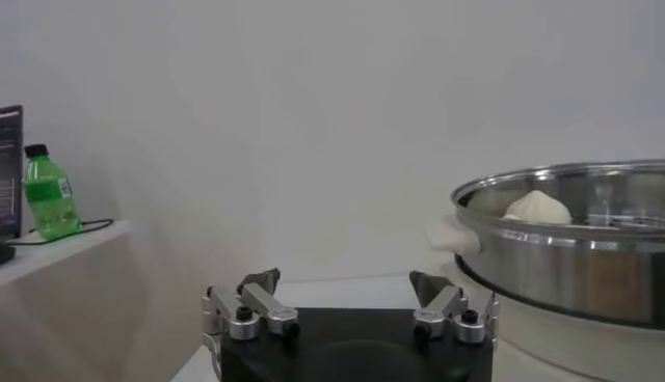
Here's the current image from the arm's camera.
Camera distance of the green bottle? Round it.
I'd say 59 centimeters.

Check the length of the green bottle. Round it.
Best guess, 17 centimeters.

